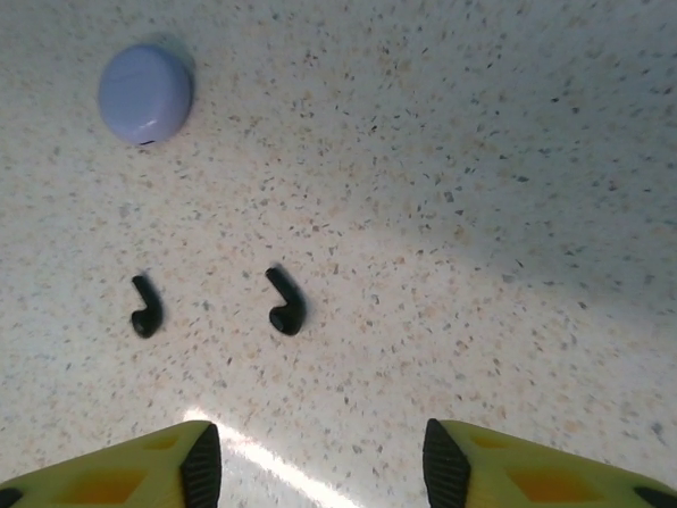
Vertically, in the tool's frame, how far is it from the tool tip's line to the closed round lavender case at pixel (x=145, y=93)? (in m) -> 0.057 up
Tell me the sideways offset of the closed round lavender case at pixel (x=145, y=93) relative to the end effector. (in m) -> 0.084 to the left
